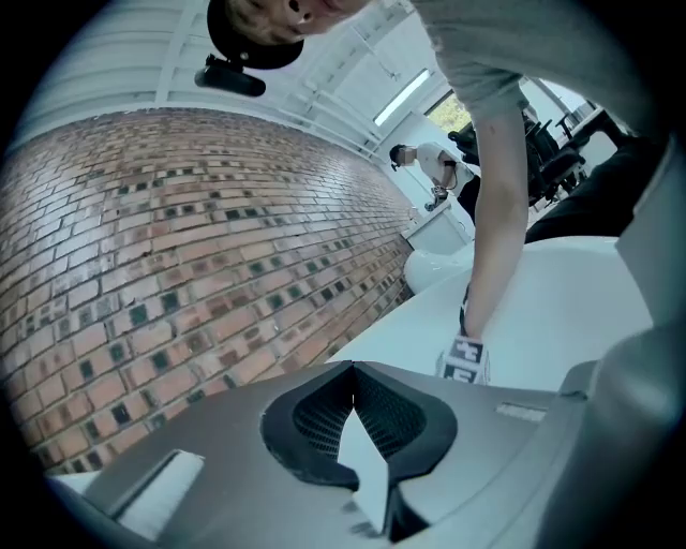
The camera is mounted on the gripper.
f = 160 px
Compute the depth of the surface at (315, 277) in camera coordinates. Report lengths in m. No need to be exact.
I'd estimate 0.60 meters.
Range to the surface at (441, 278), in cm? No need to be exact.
Somewhere near 77 centimeters.
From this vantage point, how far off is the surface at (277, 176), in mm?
Depth: 756 millimeters.
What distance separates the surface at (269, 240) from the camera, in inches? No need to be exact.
The camera is 22 inches from the surface at (269, 240).
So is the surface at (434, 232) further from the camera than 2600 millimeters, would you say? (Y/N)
N
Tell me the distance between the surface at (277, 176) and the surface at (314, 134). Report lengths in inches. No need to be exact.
I get 56 inches.
